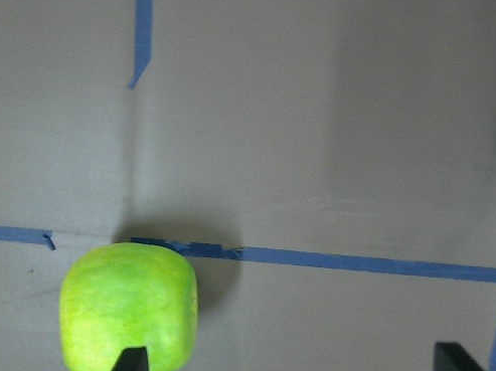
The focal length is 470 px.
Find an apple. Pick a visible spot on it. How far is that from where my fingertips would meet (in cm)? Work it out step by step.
Where the fingertips would meet: pixel (287, 355), depth ≈ 16.0 cm
Apple: pixel (129, 297), depth ≈ 24.0 cm
Ahead = object depth − fingertip depth = 24.0 − 16.0 = 8.0 cm
Right of the fingertips ≈ -7.6 cm
Down from the fingertips ≈ -0.1 cm
Distance = √(ahead² + right² + down²) = √(8.0² + (-7.6)² + (-0.1)²) = 11.0 cm
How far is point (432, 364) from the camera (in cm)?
31.5
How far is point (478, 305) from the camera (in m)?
0.30
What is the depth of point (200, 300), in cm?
31.0
